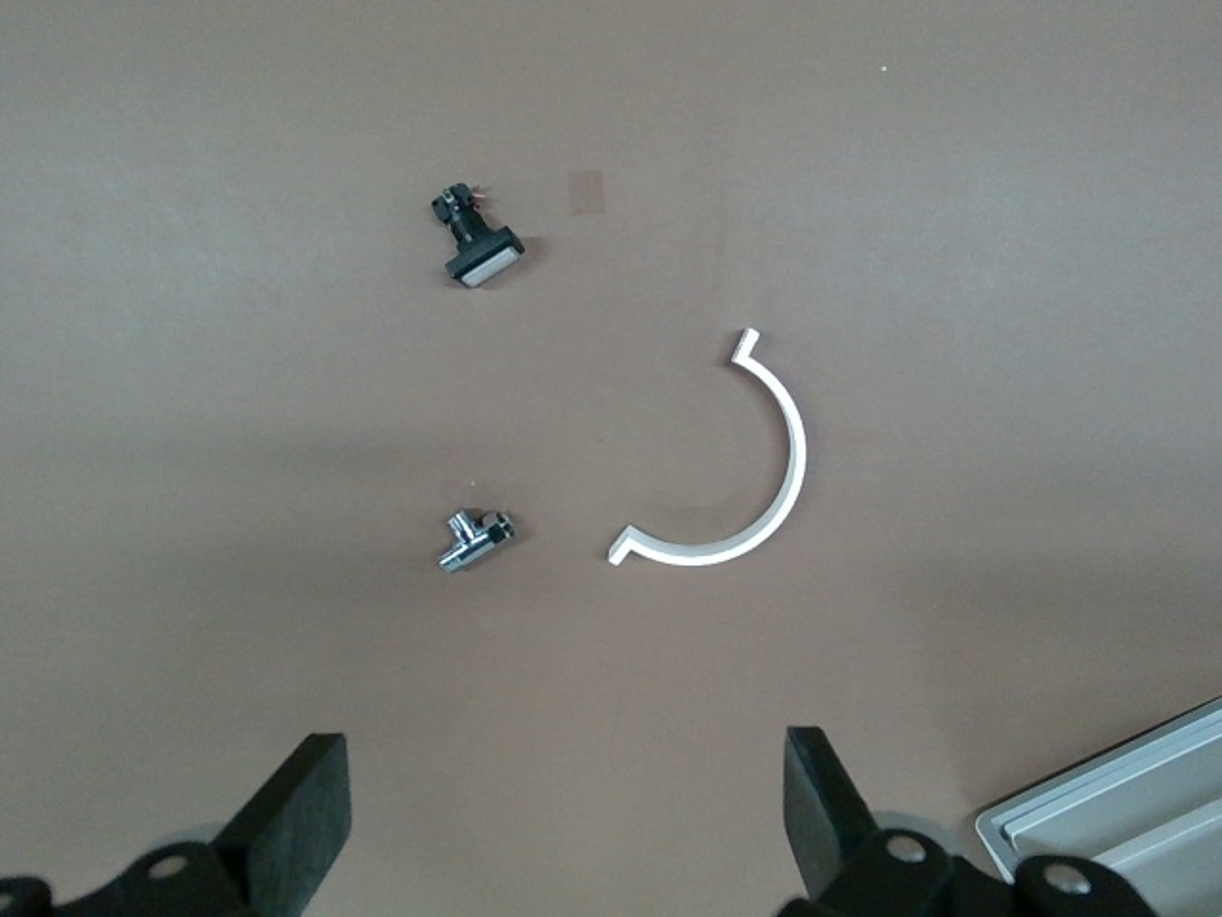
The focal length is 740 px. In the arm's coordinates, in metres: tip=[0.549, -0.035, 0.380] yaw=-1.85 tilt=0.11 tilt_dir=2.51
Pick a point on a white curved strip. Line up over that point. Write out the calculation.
White curved strip: pixel (634, 543)
Spot straight below the gripper: (623, 449)
Offset right in the picture ≈ 0.008 m
Offset up in the picture ≈ -0.068 m
Picture right, in the arm's axes = (cos(yaw), sin(yaw)) = (cos(-1.85), sin(-1.85)) = (-0.276, -0.961)
Picture up, in the arm's axes = (-sin(yaw), cos(yaw)) = (0.961, -0.276)
Move = offset right · picture right + offset up · picture up = 0.008 · (-0.276, -0.961) + (-0.068) · (0.961, -0.276) = (-0.068, 0.011) m
New position = tip + move = (0.549, -0.035) + (-0.068, 0.011) = (0.481, -0.024) m
Distance to move = √((-0.068)² + 0.011²) = 0.069 m
Lined up already (within 0.02 m)? 0.069 ≥ 0.02, so no
